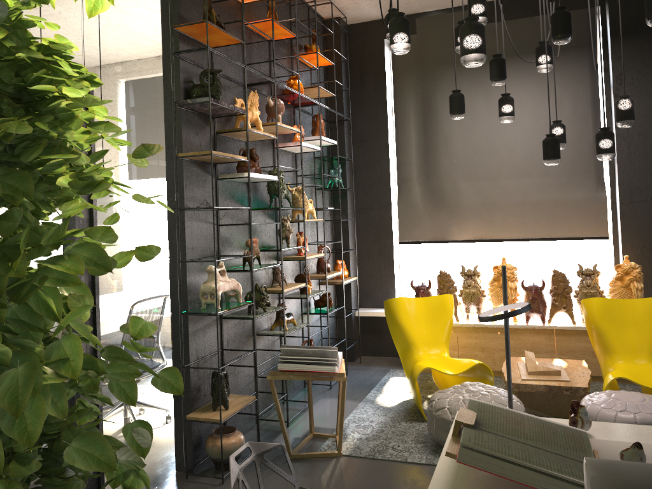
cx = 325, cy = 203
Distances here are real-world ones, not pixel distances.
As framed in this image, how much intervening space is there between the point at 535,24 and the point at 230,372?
185 inches

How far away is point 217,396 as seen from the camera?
3661mm

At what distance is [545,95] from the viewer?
235 inches

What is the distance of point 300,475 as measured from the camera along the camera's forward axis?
358 cm

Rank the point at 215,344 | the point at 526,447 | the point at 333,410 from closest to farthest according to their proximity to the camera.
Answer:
the point at 526,447 < the point at 215,344 < the point at 333,410

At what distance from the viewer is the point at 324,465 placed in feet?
12.2

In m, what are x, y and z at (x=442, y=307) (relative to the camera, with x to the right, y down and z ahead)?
(1.06, 0.94, 5.10)

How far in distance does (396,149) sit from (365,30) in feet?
4.79

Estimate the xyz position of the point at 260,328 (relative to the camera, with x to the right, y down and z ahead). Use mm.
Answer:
(-538, 1028, 4646)

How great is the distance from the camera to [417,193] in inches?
253

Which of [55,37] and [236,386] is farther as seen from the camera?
[236,386]

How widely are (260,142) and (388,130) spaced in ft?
7.22

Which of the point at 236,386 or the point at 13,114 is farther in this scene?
the point at 236,386

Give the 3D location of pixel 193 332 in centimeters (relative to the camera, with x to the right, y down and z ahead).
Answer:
(-88, 86, 374)

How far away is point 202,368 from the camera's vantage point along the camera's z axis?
3551 millimetres

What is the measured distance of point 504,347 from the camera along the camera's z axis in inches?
216

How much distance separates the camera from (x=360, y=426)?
4347mm

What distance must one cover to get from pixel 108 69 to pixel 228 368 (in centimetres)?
225

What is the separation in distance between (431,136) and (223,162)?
303 cm

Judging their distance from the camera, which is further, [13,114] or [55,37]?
[55,37]

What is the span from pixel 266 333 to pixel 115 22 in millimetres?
2552

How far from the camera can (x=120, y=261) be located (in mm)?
979

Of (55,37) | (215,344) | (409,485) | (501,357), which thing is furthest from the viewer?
(501,357)
